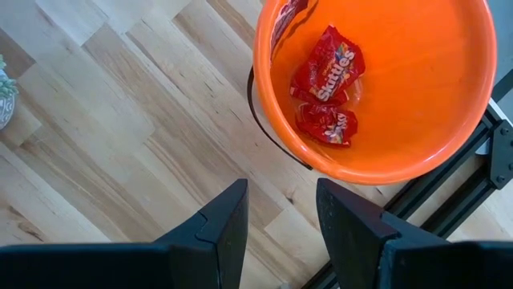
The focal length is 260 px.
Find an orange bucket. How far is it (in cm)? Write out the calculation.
Pixel: (449, 120)
Edges: (259, 92), (490, 92)
Size in the image = 490 - 259 = 231 px
Real size: about 16.4 cm
Depth = focal length * real size / size in the image = 260 * 16.4 / 231 = 18.5 cm
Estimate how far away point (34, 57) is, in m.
0.273
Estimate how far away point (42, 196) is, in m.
0.284
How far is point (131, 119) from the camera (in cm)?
28.8
